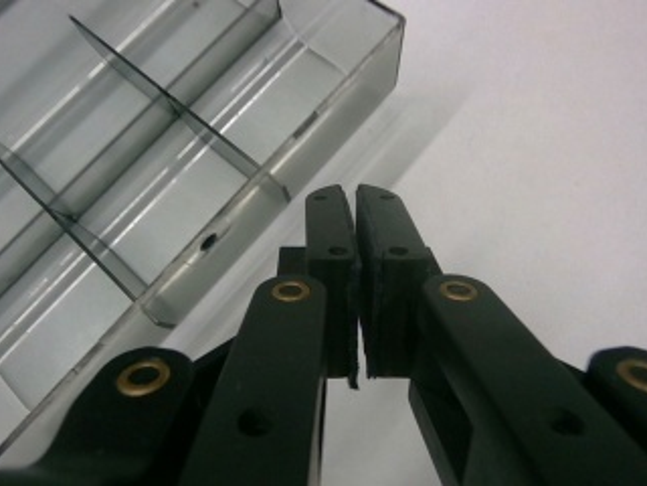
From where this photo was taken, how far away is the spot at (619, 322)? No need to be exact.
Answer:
15cm
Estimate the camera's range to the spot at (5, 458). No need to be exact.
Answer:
12cm
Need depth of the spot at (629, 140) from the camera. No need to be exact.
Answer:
17cm
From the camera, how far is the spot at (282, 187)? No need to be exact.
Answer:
15cm
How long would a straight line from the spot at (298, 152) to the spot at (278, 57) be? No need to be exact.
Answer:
7cm
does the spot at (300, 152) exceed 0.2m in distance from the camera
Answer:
no
